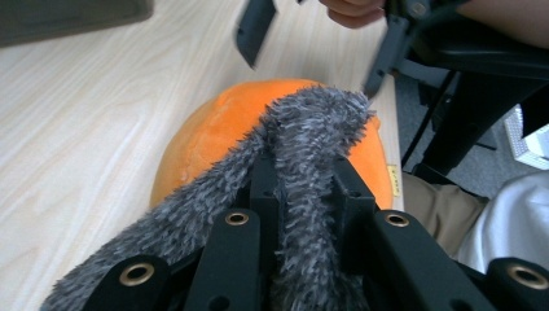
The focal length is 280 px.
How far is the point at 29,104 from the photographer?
0.732 feet

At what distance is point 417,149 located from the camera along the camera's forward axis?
3.871ft

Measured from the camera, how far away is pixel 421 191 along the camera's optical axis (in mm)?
358

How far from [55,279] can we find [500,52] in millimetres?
434

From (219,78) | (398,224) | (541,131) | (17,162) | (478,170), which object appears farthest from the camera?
(541,131)

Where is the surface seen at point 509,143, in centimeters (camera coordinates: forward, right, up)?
(130.3, 109.8, 5.8)

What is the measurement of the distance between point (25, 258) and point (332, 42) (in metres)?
0.35

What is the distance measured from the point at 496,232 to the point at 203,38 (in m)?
0.38

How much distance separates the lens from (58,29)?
0.27 metres

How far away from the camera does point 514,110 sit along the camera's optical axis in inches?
53.45

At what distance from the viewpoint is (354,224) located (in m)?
0.08

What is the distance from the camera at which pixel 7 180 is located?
7.33 inches

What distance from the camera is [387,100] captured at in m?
0.30

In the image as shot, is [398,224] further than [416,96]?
No

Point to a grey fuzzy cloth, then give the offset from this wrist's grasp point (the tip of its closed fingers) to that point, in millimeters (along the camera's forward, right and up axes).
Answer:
(304, 156), offset (-24, 0, 7)

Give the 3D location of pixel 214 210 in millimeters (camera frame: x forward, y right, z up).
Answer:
(88, -19, -17)

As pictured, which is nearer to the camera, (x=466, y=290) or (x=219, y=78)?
(x=466, y=290)

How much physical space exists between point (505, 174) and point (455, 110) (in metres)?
1.05
